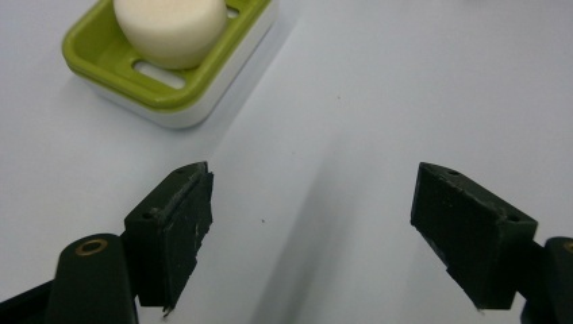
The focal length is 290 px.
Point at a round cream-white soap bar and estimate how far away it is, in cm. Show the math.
Position in the image: (172, 29)
Opposite edges: (125, 34), (220, 34)
Size in pixels = 220 - 125 = 95 px
Physical size ~ 5.5 cm
Depth = focal length * physical size / size in pixels = 290 * 5.5 / 95 = 16.8 cm
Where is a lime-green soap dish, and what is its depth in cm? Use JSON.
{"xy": [173, 97], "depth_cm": 15.9}
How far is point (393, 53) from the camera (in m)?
0.22
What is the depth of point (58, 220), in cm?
17.0
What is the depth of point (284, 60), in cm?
21.5
